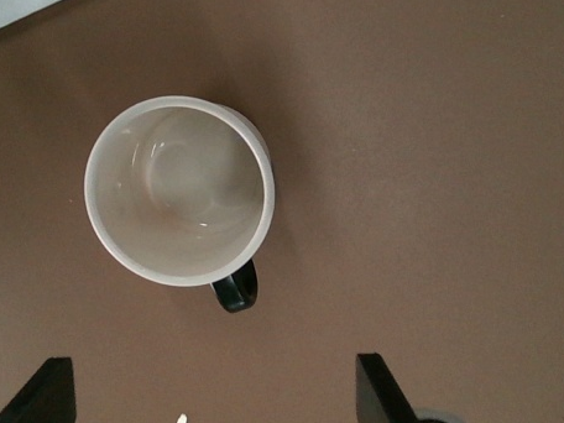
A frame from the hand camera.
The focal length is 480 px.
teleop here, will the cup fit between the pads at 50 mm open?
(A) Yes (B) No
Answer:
B
